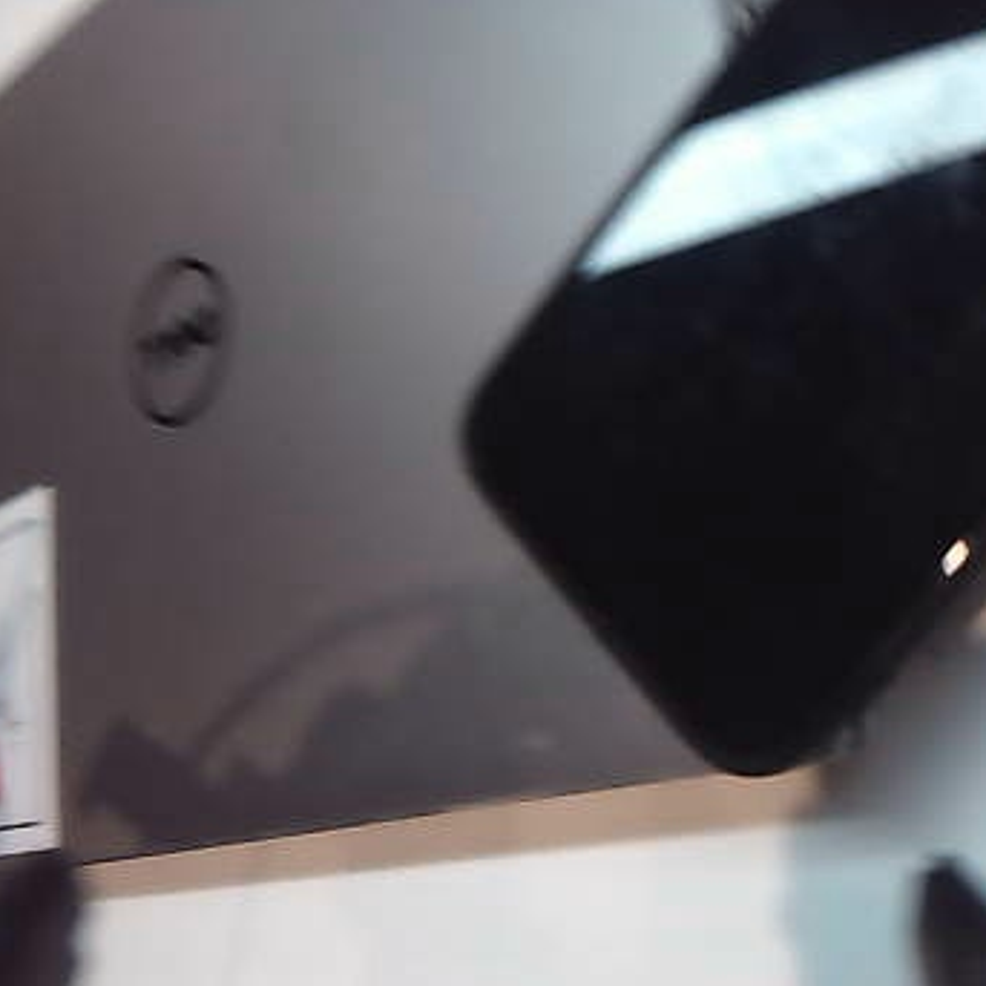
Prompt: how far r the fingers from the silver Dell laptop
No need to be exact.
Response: From the end effector fingertips to the silver Dell laptop it is 231 millimetres.

